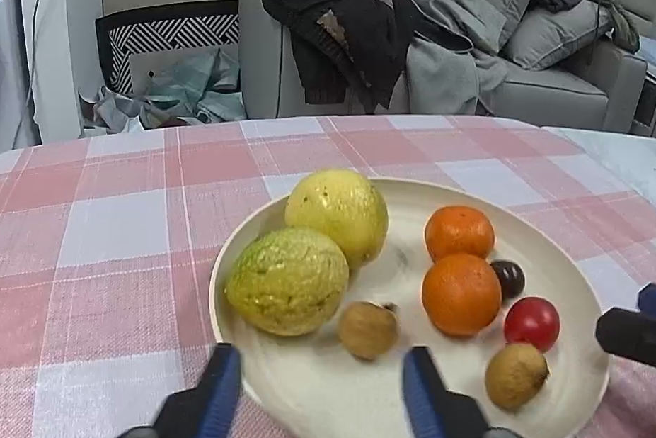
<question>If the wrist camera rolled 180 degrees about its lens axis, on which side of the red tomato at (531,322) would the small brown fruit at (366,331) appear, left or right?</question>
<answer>Right.</answer>
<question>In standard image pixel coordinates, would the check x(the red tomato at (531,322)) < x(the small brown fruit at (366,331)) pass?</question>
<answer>No.</answer>
